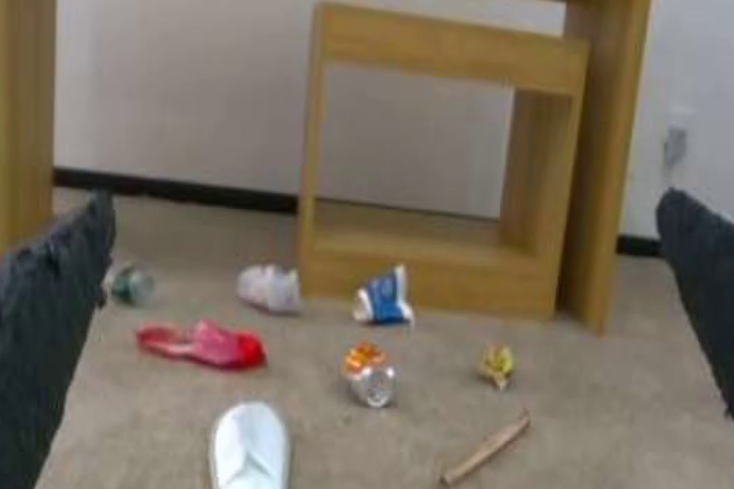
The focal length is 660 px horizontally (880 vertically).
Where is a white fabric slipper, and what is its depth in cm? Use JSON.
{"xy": [249, 438], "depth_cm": 87.5}
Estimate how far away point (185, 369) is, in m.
1.082
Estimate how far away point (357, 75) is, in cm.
198.0
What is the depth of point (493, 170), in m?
2.045
